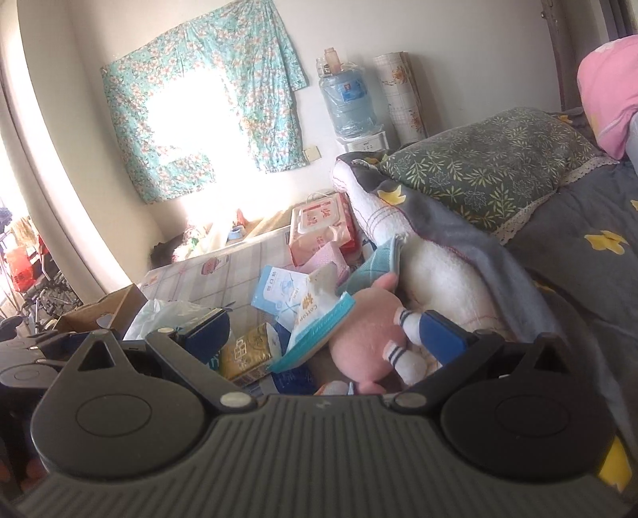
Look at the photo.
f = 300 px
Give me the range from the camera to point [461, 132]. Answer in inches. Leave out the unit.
21.0
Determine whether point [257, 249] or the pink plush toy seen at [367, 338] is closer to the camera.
pink plush toy seen at [367, 338]
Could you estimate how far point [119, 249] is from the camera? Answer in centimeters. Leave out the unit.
154.8
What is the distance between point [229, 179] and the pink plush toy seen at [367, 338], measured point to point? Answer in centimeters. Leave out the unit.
184.2
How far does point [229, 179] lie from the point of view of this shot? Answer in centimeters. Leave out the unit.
190.5
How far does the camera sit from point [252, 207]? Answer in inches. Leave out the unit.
79.5
